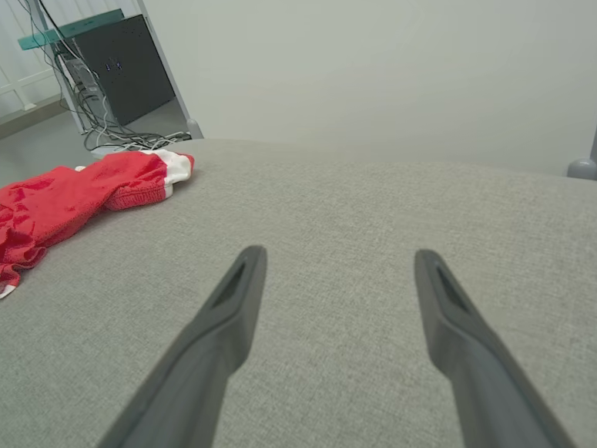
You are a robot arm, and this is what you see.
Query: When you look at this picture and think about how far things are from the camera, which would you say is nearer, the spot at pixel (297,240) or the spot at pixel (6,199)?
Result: The spot at pixel (297,240)
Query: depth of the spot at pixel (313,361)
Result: Approximately 20.5cm
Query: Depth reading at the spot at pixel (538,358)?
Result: Approximately 17.1cm
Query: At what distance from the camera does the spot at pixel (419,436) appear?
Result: Approximately 15.9cm
